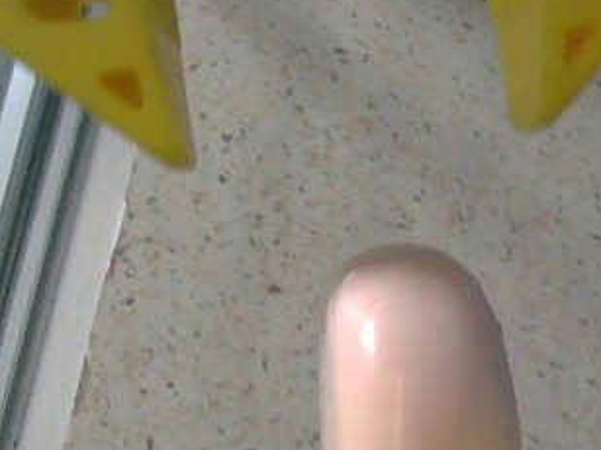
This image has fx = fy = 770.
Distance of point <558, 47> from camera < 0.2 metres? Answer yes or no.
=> Yes.
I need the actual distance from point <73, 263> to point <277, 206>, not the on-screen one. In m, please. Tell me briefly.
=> ~0.080 metres
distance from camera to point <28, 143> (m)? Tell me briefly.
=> Its depth is about 0.315 metres.
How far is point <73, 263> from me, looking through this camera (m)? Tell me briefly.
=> Point <73, 263> sits about 0.307 metres away.
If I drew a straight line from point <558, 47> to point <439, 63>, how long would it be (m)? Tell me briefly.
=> ~0.213 metres
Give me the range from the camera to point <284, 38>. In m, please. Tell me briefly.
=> 0.318 metres from the camera.
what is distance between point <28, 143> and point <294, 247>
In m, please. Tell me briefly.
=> Close to 0.109 metres.
